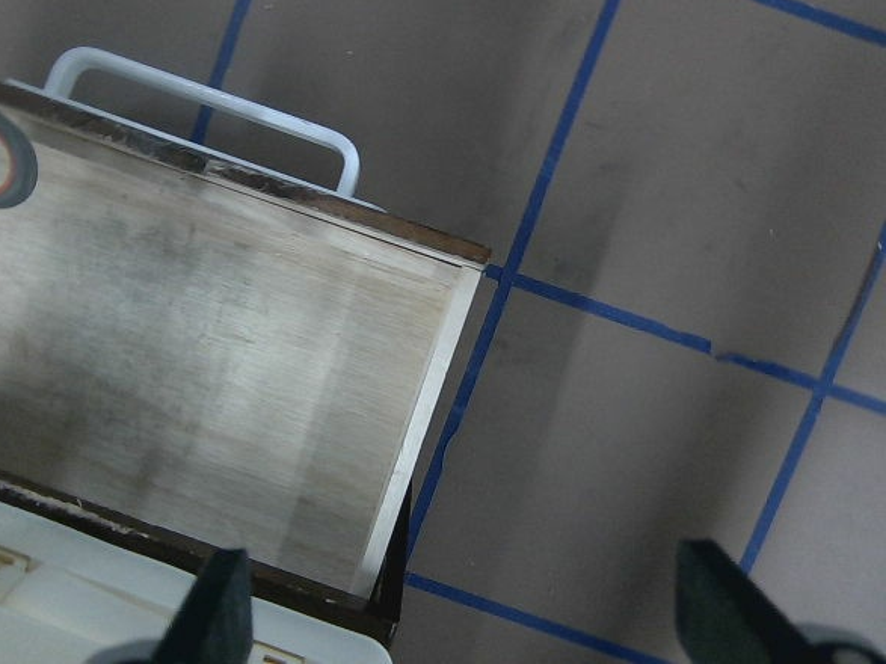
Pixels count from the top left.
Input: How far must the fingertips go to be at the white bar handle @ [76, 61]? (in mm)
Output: 324
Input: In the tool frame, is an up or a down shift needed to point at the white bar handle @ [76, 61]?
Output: up
